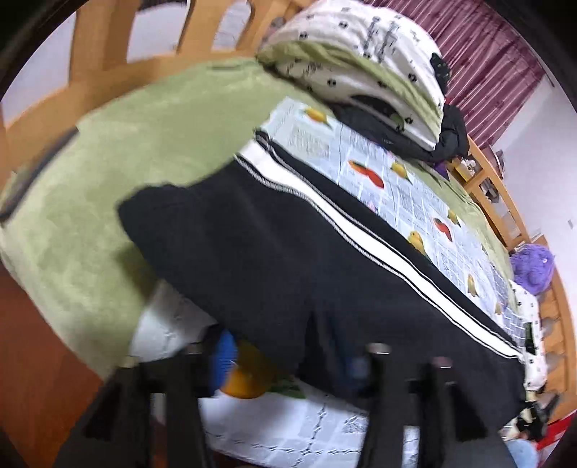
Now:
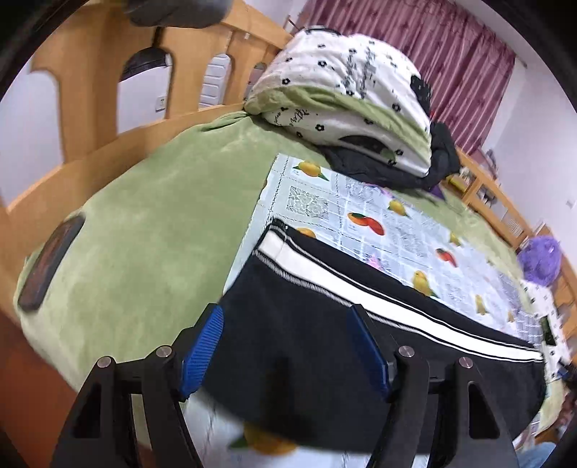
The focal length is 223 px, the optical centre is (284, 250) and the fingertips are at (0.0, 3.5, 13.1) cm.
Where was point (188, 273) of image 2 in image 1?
[173, 179]
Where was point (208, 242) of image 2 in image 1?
[199, 155]
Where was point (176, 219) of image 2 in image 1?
[170, 134]
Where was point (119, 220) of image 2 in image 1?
[111, 131]
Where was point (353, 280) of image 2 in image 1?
[340, 209]
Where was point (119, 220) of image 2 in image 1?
[112, 132]
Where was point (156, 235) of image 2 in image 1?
[147, 146]
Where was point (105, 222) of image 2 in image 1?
[97, 132]
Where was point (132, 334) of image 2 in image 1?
[101, 232]
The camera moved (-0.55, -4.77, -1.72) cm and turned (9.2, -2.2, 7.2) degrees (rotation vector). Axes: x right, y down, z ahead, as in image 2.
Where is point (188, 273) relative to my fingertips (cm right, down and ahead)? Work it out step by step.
Match in image 1: (173, 179)
Lens distortion: too large to triangulate
Estimated depth ≈ 21.8 cm
Right of the camera ≈ -10.1 cm
Down from the camera ≈ 2.4 cm
Offset = (right, down, depth) − fingertips = (-10.1, 2.4, 21.8) − (0.0, 3.5, 13.1) = (-10.1, -1.1, 8.7) cm
Between the fingers? no
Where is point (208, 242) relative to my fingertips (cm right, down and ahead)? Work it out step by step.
Match in image 1: (199, 155)
Lens distortion: too large to triangulate
Estimated depth ≈ 25.8 cm
Right of the camera ≈ -9.2 cm
Down from the camera ≈ -0.9 cm
Offset = (right, down, depth) − fingertips = (-9.2, -0.9, 25.8) − (0.0, 3.5, 13.1) = (-9.2, -4.4, 12.7) cm
Between the fingers? no
